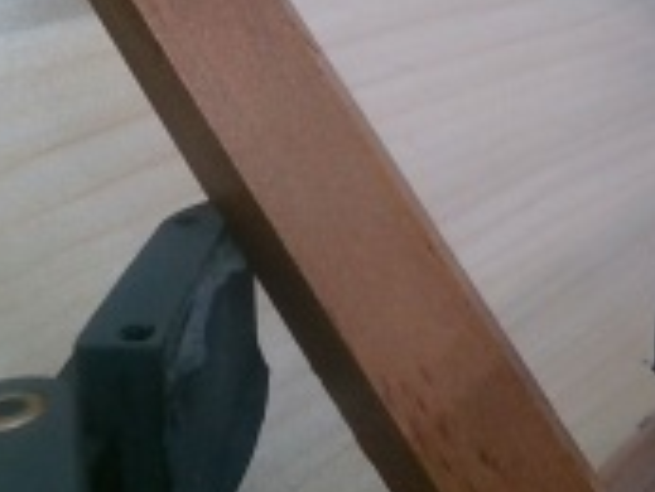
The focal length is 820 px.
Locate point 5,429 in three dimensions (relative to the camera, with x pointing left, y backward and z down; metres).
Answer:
(0.025, -0.066, 0.014)

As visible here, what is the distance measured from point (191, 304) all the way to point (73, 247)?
76 millimetres

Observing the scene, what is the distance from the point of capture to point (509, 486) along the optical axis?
0.090 meters

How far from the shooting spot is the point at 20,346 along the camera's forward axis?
13.6 cm

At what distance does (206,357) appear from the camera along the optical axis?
8.1 cm

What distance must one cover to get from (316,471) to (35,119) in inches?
3.37

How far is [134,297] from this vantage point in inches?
3.16

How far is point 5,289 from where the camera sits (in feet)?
0.461

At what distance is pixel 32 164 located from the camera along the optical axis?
15.6 centimetres

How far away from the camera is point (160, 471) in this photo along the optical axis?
7.1 centimetres

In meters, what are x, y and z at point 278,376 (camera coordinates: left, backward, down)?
(0.008, -0.146, 0.023)

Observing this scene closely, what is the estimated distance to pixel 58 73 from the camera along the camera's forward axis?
170 millimetres

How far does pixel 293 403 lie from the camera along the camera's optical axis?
0.147 metres

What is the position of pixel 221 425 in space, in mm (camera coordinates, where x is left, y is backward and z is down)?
(11, -87, 18)
